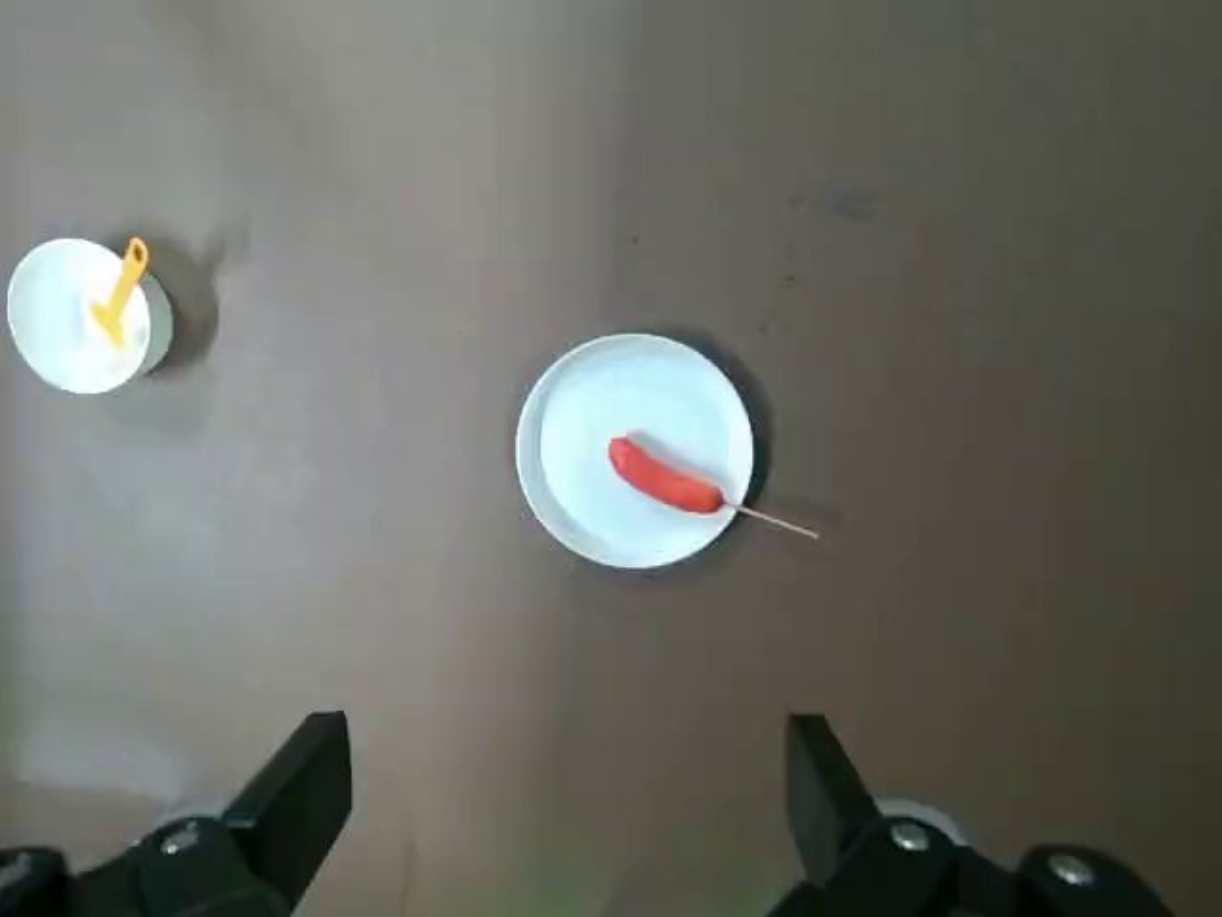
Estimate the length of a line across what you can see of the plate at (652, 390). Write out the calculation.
Actual span ≈ 18.4 cm
Opposite edges: (516, 451), (751, 451)
Span in the image = 751 - 516 = 235 px
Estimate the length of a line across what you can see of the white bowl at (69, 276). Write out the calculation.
Actual span ≈ 11.8 cm
Opposite edges: (48, 382), (120, 259)
Span in the image = sqrt((120 - 48)^2 + (382 - 259)^2) = 143 px
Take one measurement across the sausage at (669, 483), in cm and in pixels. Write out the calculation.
Actual span ≈ 9.6 cm
Opposite edges: (607, 449), (716, 510)
Span in the image = sqrt((716 - 607)^2 + (510 - 449)^2) = 125 px
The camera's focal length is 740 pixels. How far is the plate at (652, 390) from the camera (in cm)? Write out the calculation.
Distance from the camera = focal length * actual span / span in the image = 740 * 18.4 / 235 = 57.9 cm
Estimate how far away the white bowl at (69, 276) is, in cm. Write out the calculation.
Distance from the camera = focal length * actual span / span in the image = 740 * 11.8 / 143 = 61.1 cm
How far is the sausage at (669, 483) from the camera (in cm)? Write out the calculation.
Distance from the camera = focal length * actual span / span in the image = 740 * 9.6 / 125 = 56.8 cm
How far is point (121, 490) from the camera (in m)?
0.642
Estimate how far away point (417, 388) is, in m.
0.601
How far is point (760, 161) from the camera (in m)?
0.546
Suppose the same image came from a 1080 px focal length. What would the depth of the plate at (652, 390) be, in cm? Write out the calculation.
Distance from the camera = focal length * actual span / span in the image = 1080 * 18.4 / 235 = 84.6 cm
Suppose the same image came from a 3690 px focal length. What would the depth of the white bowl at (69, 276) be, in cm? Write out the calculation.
Distance from the camera = focal length * actual span / span in the image = 3690 * 11.8 / 143 = 304.5 cm
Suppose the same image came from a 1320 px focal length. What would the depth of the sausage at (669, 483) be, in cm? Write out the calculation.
Distance from the camera = focal length * actual span / span in the image = 1320 * 9.6 / 125 = 101.4 cm
